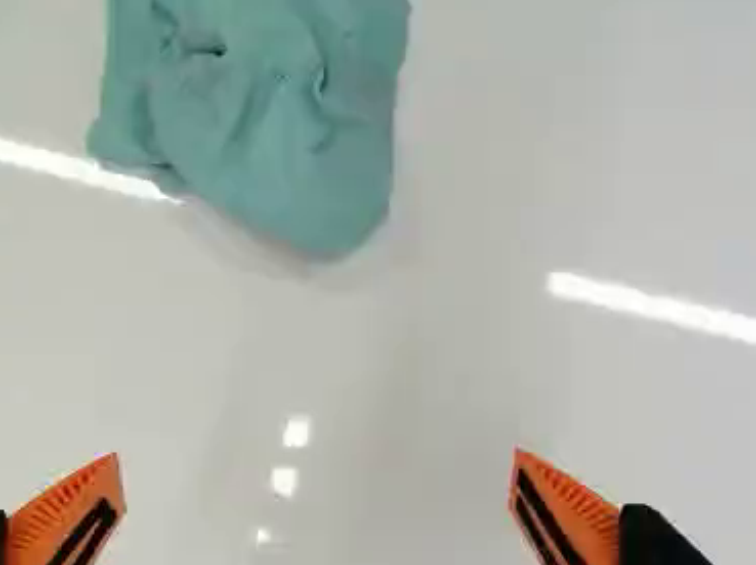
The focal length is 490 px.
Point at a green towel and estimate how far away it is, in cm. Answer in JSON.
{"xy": [253, 62], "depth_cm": 31.0}
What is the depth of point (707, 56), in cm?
36.0
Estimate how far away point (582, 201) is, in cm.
34.3
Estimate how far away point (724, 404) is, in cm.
31.6
